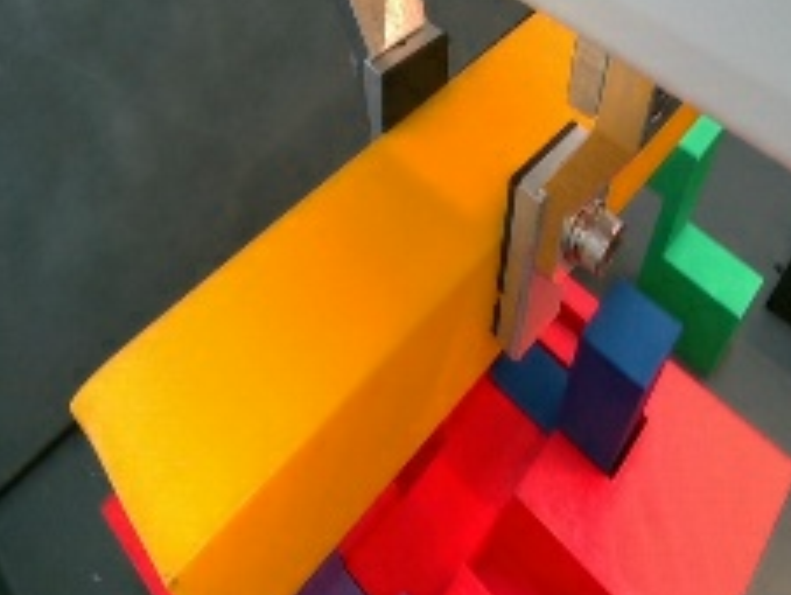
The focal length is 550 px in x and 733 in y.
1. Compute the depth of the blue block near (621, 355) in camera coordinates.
8 inches
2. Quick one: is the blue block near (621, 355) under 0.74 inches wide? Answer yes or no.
no
